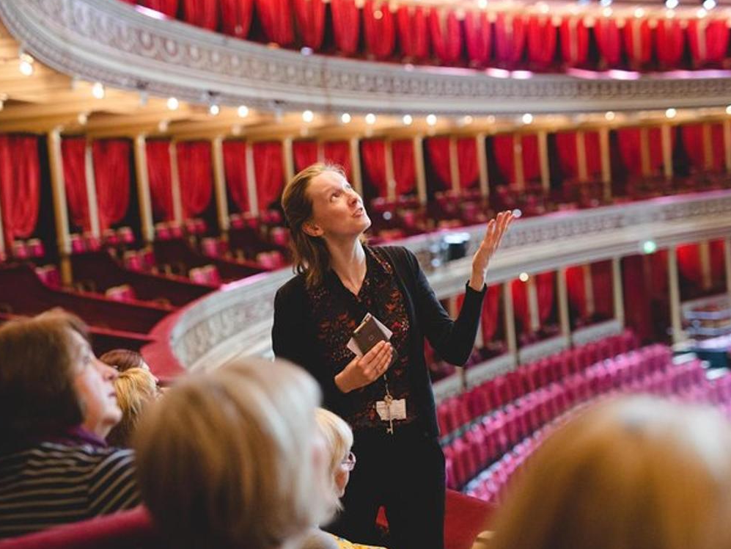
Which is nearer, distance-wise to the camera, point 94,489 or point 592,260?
point 94,489

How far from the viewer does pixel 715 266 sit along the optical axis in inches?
844

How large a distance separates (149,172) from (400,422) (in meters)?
11.6

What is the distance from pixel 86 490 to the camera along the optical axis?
1.55 m

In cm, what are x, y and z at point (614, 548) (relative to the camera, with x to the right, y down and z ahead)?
(23, 25, 85)

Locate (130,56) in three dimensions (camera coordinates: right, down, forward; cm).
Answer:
(-222, -206, 877)

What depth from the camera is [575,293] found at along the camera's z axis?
19742mm

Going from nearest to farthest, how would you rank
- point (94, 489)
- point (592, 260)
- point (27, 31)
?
point (94, 489)
point (27, 31)
point (592, 260)

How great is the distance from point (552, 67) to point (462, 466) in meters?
12.1

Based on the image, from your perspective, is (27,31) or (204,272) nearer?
(27,31)

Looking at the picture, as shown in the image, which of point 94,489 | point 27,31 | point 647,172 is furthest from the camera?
point 647,172

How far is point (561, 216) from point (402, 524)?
15174mm

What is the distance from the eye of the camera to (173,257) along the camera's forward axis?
1134 centimetres

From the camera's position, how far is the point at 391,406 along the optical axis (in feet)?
7.52

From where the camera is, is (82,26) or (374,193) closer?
(82,26)

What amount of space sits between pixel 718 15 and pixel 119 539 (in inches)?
914

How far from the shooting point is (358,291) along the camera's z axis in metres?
2.41

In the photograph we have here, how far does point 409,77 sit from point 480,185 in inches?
217

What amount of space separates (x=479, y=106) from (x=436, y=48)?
114 inches

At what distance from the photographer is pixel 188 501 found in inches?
42.2

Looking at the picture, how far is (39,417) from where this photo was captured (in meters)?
1.60

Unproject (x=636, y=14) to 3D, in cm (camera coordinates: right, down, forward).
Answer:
(622, -596, 2132)

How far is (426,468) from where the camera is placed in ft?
7.50
